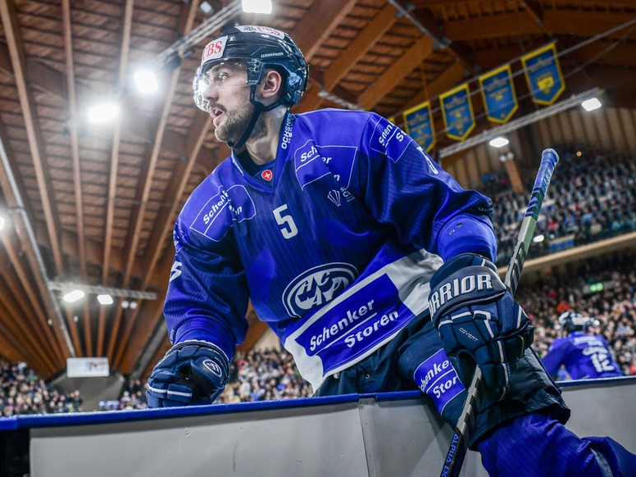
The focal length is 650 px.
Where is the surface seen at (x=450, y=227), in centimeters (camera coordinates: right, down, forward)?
(33, -3, 164)

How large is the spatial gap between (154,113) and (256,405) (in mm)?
12604

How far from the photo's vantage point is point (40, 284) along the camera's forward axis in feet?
60.2

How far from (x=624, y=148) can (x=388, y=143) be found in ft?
67.4

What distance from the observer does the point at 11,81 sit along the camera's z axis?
11.8 m

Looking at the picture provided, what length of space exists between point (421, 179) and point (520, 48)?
51.9 ft

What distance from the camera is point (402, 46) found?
15.4 meters

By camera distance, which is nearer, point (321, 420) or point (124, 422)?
point (124, 422)

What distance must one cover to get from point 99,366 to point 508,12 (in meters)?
18.0

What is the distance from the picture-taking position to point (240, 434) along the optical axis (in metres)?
1.18

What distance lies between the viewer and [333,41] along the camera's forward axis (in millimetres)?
13571

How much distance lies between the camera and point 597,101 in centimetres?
1457

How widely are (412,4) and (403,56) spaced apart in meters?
2.31

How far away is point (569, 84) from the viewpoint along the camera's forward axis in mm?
17549

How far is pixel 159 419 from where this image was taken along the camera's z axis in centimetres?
107

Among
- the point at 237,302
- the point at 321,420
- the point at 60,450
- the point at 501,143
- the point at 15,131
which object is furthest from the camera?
the point at 501,143

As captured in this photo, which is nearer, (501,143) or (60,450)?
(60,450)

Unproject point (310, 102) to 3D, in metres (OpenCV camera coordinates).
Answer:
(-0.18, -3.06, 14.51)

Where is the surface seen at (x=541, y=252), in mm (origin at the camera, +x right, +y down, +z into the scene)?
(6128, 394, 17882)

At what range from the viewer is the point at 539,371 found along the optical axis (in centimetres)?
150

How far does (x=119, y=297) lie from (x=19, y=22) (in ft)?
39.8

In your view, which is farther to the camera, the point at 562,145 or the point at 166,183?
the point at 562,145

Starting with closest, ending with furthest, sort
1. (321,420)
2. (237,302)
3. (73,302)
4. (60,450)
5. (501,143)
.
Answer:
(60,450) → (321,420) → (237,302) → (501,143) → (73,302)
